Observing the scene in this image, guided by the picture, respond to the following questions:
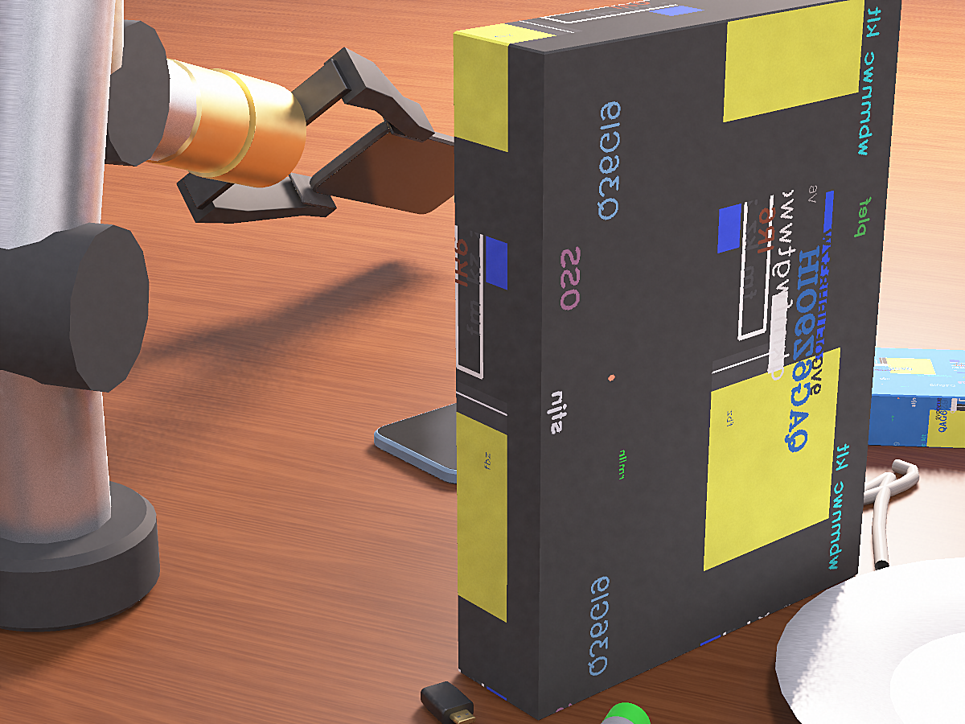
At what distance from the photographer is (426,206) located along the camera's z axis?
1.307 m

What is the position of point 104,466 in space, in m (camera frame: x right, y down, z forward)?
(-0.168, 0.047, 0.838)

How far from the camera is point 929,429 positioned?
3.289 ft

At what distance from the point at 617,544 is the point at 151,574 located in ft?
0.739

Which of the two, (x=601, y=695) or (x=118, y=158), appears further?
(x=118, y=158)

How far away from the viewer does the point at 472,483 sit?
0.749 metres

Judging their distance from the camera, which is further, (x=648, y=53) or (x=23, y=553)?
(x=23, y=553)

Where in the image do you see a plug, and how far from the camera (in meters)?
[448, 704], 0.751 meters

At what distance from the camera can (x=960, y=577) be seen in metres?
0.840

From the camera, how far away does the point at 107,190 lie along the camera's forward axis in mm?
1482

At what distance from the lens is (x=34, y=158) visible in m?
0.782

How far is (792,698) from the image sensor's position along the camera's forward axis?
2.430 ft

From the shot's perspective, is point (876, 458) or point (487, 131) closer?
point (487, 131)

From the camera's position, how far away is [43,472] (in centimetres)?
81.3

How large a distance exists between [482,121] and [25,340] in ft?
0.730

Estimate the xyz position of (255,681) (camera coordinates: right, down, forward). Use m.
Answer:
(-0.094, 0.133, 0.782)

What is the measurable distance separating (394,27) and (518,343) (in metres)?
1.444

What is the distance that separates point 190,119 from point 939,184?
71.4 cm
